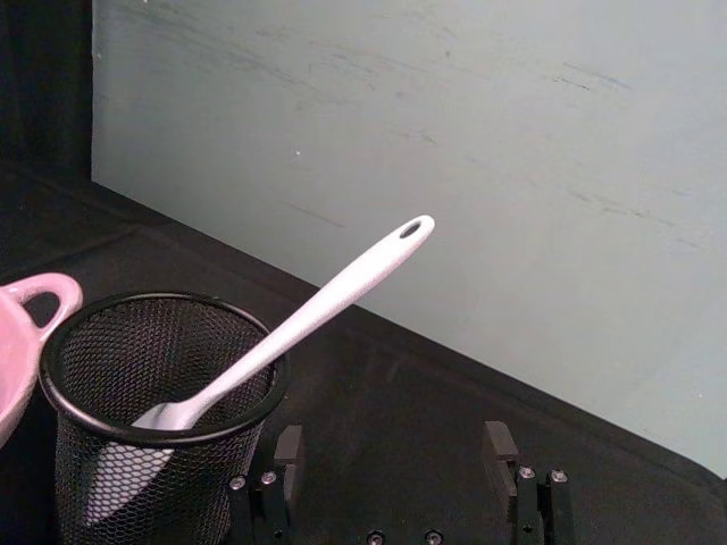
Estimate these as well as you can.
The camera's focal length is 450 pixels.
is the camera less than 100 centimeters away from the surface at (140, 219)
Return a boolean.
true

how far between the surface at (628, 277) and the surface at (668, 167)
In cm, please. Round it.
Approximately 16 centimeters.

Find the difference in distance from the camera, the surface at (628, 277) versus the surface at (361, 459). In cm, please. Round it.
I'd say 36 centimeters.

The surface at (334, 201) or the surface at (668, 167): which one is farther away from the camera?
The surface at (334, 201) sits farther back.

